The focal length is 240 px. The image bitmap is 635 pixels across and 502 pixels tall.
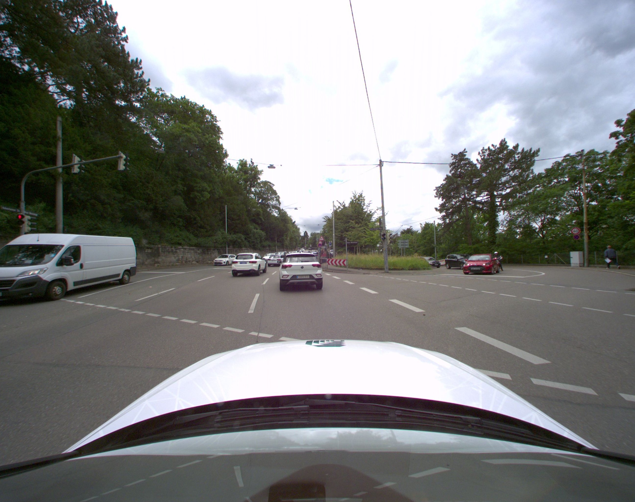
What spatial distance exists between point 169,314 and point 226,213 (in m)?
35.0

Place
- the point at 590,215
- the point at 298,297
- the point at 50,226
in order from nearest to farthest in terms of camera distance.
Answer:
the point at 298,297 < the point at 50,226 < the point at 590,215

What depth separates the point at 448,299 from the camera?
7.23 metres

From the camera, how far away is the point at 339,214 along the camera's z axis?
131ft

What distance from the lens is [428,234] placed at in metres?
56.1

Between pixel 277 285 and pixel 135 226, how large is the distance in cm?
1952

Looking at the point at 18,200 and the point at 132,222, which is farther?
the point at 132,222

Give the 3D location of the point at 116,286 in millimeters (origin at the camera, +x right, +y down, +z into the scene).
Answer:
(-10152, 1804, 11720)

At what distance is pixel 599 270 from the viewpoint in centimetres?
1584

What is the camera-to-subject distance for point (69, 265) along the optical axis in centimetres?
896

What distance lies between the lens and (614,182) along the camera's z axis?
21.8 m

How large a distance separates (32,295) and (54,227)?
9.25 metres

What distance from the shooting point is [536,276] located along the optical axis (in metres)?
13.7

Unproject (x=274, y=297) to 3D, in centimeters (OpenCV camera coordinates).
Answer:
(-161, 162, 816)

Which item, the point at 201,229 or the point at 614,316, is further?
the point at 201,229

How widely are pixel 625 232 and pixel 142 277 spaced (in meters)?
37.2

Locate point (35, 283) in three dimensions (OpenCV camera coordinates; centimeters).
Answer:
(-969, 113, 803)

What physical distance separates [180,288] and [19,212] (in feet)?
29.5

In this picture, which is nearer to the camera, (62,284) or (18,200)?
(62,284)

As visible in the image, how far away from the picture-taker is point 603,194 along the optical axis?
2254 cm

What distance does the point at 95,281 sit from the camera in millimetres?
10313

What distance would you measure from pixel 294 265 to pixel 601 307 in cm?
851

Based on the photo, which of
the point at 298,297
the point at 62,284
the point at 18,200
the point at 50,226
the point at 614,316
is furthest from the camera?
the point at 18,200
